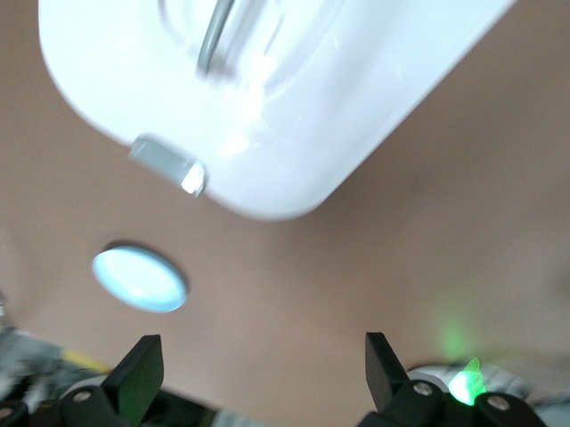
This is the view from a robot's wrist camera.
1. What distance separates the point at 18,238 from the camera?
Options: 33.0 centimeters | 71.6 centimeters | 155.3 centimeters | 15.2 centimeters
71.6 centimeters
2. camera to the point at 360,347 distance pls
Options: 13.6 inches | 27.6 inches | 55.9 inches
27.6 inches
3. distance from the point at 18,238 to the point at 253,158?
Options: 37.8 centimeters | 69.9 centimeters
69.9 centimeters
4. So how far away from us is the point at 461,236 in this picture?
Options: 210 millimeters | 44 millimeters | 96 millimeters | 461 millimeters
461 millimeters
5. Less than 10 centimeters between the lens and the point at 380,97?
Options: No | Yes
No
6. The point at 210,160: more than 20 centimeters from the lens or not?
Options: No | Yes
Yes
